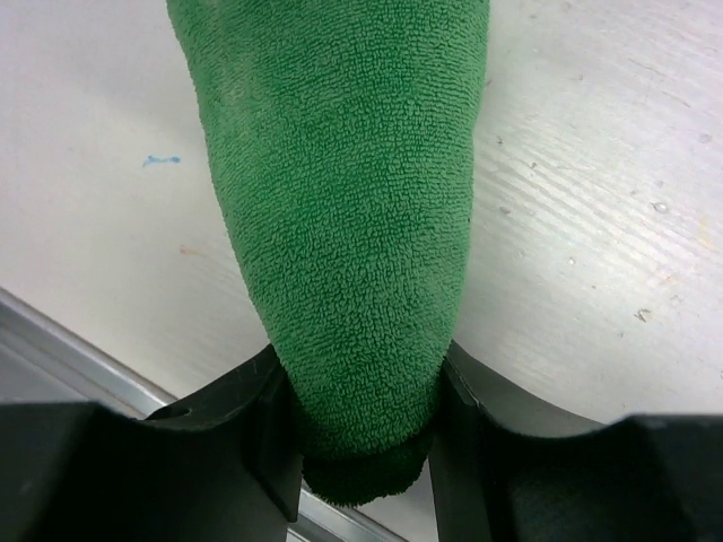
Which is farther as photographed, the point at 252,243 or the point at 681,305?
the point at 681,305

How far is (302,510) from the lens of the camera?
0.17 meters

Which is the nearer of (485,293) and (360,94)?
(360,94)

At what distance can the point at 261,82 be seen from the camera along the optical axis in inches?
3.81

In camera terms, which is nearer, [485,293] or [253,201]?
[253,201]

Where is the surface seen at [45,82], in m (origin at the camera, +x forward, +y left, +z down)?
(0.179, 0.133, -0.080)

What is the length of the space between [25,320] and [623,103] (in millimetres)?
246

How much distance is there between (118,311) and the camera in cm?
18.1

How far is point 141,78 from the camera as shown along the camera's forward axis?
17.2cm

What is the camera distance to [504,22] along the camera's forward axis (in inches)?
5.84

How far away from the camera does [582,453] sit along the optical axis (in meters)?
0.04

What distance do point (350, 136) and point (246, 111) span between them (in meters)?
0.03

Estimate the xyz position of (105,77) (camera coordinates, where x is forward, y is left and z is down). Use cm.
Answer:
(17.4, 10.5, -8.0)

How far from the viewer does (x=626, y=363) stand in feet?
0.49

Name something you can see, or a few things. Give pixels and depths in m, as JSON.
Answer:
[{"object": "green roll", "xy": [350, 204], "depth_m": 0.093}]

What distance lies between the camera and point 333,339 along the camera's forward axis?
94mm

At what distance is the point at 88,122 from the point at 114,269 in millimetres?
60

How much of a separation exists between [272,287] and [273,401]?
1.00 inches
